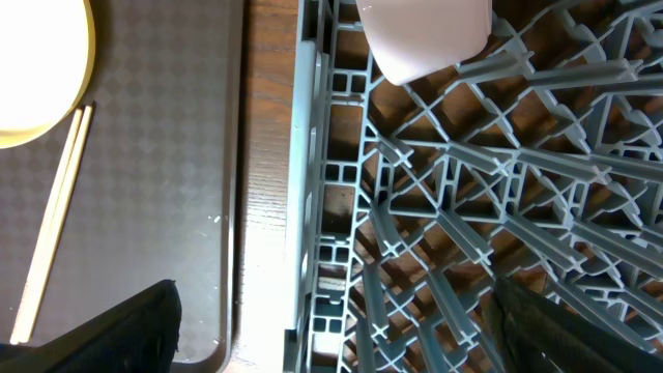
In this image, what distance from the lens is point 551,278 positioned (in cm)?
27.3

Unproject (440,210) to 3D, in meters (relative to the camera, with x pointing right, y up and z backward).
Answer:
(0.087, -0.020, -0.261)

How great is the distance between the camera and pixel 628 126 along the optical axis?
0.803 feet

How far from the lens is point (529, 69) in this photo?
23.7 cm

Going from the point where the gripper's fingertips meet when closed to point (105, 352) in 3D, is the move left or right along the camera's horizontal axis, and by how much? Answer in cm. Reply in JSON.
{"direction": "left", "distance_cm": 4.4}

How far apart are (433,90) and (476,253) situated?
0.123 meters

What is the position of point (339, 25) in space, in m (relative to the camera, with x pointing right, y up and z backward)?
(0.008, 0.113, -0.238)

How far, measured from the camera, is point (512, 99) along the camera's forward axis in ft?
0.801

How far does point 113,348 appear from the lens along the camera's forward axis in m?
0.068

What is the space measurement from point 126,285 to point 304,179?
232mm

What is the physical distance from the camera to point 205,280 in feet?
0.983

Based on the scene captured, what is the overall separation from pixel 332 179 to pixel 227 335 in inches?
6.94

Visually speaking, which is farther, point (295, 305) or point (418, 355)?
point (418, 355)

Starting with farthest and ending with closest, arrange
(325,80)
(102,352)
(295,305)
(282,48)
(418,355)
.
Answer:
(418,355) > (282,48) > (325,80) > (295,305) > (102,352)

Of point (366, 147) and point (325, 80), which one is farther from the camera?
point (366, 147)

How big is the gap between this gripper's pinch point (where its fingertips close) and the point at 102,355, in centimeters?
5.3

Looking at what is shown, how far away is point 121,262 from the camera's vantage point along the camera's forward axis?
0.298m

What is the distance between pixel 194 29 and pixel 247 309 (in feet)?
0.781

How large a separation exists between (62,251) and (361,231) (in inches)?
10.48

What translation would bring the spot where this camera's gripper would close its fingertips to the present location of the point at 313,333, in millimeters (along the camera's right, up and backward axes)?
(-13, -93, -196)

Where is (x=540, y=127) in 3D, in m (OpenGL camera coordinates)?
(0.162, 0.044, -0.255)

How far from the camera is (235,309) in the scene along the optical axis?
0.306 m

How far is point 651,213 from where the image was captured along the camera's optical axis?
0.840 ft

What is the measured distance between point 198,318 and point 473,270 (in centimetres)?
25.1

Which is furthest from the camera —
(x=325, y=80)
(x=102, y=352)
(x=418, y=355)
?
(x=418, y=355)

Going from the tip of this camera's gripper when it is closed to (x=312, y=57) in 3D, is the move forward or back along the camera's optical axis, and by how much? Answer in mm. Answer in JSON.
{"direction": "forward", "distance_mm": 68}
